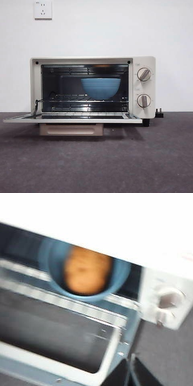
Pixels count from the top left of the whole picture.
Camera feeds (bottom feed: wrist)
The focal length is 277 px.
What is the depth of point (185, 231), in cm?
32.8
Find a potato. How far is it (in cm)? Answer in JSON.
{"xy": [86, 270], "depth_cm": 38.6}
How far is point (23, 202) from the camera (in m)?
0.332
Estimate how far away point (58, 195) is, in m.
0.337
